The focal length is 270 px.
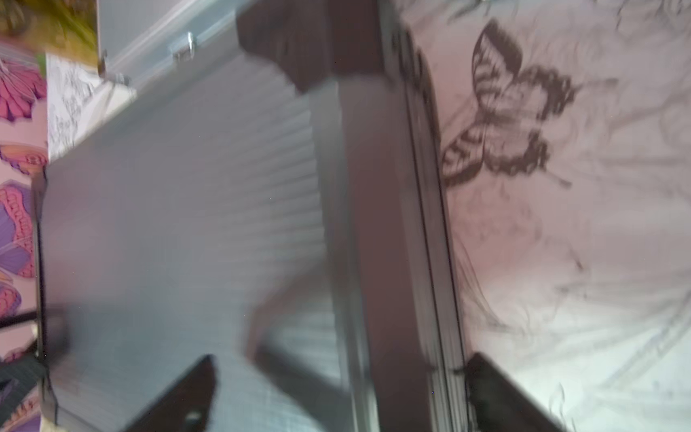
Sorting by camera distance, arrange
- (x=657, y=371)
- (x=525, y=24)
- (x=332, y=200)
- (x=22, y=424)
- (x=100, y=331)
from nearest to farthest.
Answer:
(x=332, y=200), (x=657, y=371), (x=525, y=24), (x=100, y=331), (x=22, y=424)

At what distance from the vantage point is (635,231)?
0.398 ft

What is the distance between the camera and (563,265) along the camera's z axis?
0.133m

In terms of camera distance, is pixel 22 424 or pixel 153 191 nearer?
pixel 153 191

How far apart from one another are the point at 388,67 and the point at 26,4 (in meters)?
0.422

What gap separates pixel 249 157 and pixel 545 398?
17.4 centimetres

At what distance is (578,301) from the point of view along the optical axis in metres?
0.131

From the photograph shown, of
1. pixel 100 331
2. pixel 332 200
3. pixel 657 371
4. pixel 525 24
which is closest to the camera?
pixel 332 200

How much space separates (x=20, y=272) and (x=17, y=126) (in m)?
0.279

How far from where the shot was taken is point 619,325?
12.4 cm

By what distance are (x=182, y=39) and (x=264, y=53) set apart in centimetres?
16.5

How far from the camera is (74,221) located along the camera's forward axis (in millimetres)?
186

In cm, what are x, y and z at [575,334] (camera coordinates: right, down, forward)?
(10.9, 5.2, 13.1)

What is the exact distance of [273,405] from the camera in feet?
0.314

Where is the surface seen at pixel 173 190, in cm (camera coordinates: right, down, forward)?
(-8.1, -1.1, 12.6)

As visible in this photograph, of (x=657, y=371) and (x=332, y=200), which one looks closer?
(x=332, y=200)

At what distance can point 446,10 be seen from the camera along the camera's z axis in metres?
0.159

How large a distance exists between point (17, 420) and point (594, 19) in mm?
979

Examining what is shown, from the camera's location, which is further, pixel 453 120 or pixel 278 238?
pixel 453 120

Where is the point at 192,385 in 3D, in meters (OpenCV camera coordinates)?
(-0.046, 0.048, 0.081)

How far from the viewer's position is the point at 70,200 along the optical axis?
19.0 cm

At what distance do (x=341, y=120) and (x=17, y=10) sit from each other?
16.75 inches

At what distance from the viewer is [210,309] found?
4.45 inches
